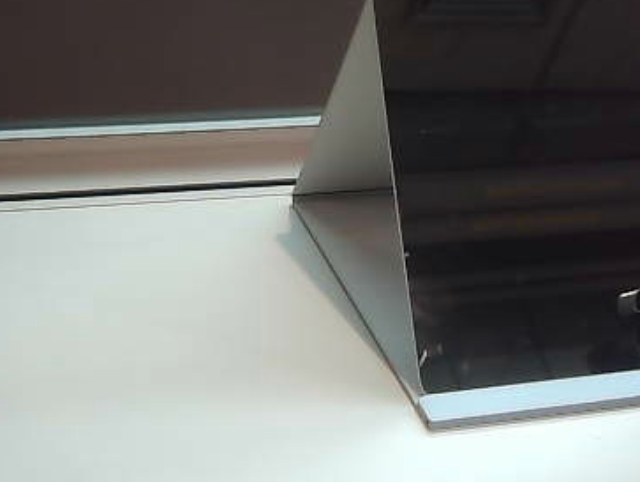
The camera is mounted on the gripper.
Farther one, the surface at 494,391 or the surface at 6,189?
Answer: surface at 6,189
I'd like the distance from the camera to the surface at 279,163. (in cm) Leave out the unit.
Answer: 66.8
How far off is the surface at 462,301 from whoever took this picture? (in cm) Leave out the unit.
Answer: 39.3
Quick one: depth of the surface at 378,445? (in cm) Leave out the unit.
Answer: 35.1
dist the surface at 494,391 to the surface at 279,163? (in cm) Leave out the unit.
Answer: 33.3
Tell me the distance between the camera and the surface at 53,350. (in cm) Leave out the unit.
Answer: 40.4
